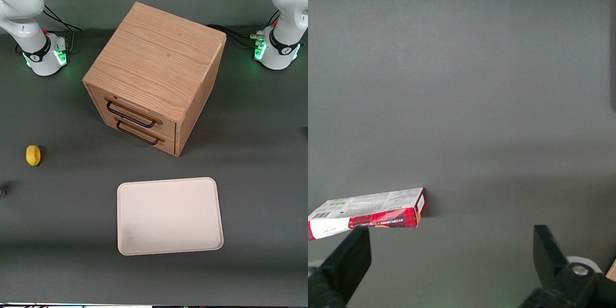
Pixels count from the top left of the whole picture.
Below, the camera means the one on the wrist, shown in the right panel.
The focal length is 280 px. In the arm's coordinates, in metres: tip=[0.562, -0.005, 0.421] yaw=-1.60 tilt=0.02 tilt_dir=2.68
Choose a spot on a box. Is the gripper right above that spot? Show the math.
Box: at (367, 213)
Going straight down, the gripper lands at: (464, 127)
Error right in the picture ≈ -0.180 m
Error up in the picture ≈ -0.147 m
Picture right, in the arm's axes = (cos(yaw), sin(yaw)) = (cos(-1.60), sin(-1.60)) = (-0.029, -1.000)
Picture up, in the arm's axes = (-sin(yaw), cos(yaw)) = (1.000, -0.029)
Move = error right × picture right + error up × picture up = -0.180 × (-0.029, -1.000) + (-0.147) × (1.000, -0.029) = (-0.142, 0.184) m
New position = tip + move = (0.562, -0.005) + (-0.142, 0.184) = (0.420, 0.179) m
Length of the move = √((-0.142)² + 0.184²) = 0.232 m
Lined up (within 0.02 m)? 0.232 ≥ 0.02, so no
